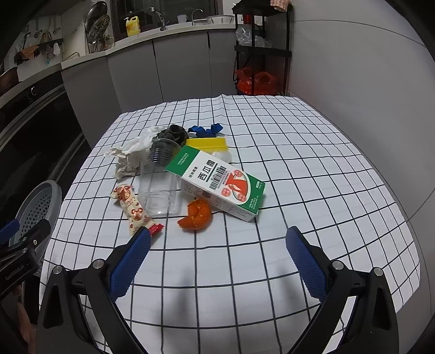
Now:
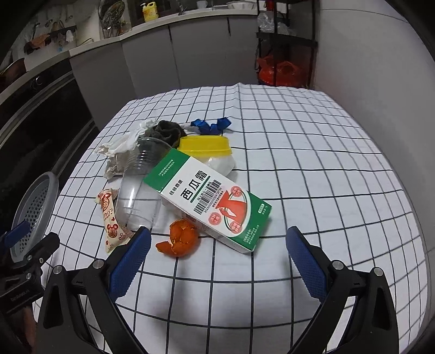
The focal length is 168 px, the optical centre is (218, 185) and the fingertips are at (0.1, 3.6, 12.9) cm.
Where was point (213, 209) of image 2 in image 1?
[224, 185]
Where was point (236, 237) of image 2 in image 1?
[243, 204]
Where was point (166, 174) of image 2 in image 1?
[184, 163]
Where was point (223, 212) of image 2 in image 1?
[231, 188]
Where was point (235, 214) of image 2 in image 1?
[240, 188]
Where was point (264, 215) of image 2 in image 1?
[261, 189]
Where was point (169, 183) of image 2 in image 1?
[187, 169]
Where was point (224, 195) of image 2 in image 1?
[230, 176]
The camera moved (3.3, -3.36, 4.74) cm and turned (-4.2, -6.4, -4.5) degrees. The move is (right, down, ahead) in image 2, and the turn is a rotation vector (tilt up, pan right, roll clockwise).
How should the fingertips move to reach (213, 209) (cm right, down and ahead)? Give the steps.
In image 1: (224, 185)
Lens distortion: small
Without the rotation = (224, 185) rotated by (4.2, 6.4, 4.5) degrees = (243, 174)
Disparity in y = 174 - 209 = -35 px
Pixels from centre = 174 - 185 = -11 px
Depth = (focal length * move down - pixels from centre * move ahead) / disparity = (168 * (-3.36) - (-11) * 4.74) / (-35) = (-564.48 - (-52.14)) / (-35) = -512.34 / (-35) = 14.6 cm
Right of the camera = (x - centre x) * depth / focal length = (213 - 218) * 14.6 / 168 = -0.4 cm
Down from the camera = (y - centre y) * depth / focal length = (209 - 185) * 14.6 / 168 = 2.1 cm
From the fingertips = (right, down, depth) - fingertips = (-0.4, 2.1, 14.6) - (0.1, 3.6, 12.9) = (-0.5, -1.5, 1.7) cm
Is that point where the fingertips would close? no
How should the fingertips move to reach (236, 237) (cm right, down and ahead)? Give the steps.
In image 1: (243, 204)
Lens distortion: small
Without the rotation = (243, 204) rotated by (4.2, 6.4, 4.5) degrees = (261, 195)
Disparity in y = 195 - 237 = -42 px
Pixels from centre = 195 - 185 = 10 px
Depth = (focal length * move down - pixels from centre * move ahead) / disparity = (168 * (-3.36) - 10 * 4.74) / (-42) = (-564.48 - 47.4) / (-42) = -611.88 / (-42) = 14.6 cm
Right of the camera = (x - centre x) * depth / focal length = (236 - 218) * 14.6 / 168 = 1.6 cm
Down from the camera = (y - centre y) * depth / focal length = (237 - 185) * 14.6 / 168 = 4.5 cm
From the fingertips = (right, down, depth) - fingertips = (1.6, 4.5, 14.6) - (0.1, 3.6, 12.9) = (1.5, 0.9, 1.7) cm
Is that point where the fingertips would close? maybe
